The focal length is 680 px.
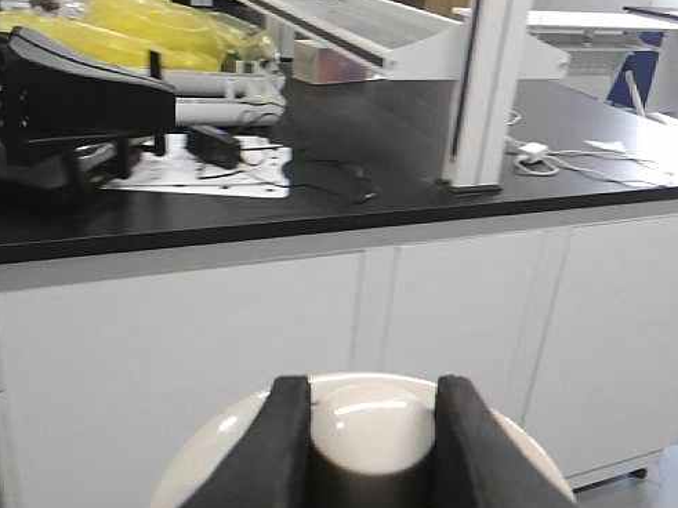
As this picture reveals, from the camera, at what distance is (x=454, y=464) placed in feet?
0.313

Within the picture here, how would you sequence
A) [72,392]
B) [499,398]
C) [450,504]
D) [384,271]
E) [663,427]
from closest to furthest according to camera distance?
1. [450,504]
2. [72,392]
3. [384,271]
4. [499,398]
5. [663,427]

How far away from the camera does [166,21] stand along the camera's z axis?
158.1cm

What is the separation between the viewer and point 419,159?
1.244 meters

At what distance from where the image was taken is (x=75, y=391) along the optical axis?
0.960 meters

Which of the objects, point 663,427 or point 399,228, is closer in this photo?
point 399,228

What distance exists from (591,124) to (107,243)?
3.787ft

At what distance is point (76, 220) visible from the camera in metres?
0.900

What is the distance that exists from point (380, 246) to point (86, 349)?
43.9cm

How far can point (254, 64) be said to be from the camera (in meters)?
1.728

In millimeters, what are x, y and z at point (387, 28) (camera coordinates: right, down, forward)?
(104, -478, 1435)

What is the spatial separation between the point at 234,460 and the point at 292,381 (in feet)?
0.092

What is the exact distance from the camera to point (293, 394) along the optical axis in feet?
0.371

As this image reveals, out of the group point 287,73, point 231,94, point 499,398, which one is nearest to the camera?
point 499,398

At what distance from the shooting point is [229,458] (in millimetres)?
93

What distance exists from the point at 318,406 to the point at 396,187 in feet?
3.279

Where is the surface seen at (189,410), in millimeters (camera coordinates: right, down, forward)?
(-225, 239, 1045)

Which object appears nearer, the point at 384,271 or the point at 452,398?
the point at 452,398

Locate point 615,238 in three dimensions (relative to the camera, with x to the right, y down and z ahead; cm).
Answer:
(50.2, -2.9, 121.0)

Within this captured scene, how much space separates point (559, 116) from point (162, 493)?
1.646 metres

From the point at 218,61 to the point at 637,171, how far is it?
3.248 ft

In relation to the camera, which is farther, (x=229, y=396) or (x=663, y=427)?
(x=663, y=427)

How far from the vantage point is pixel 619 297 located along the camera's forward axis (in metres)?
1.293
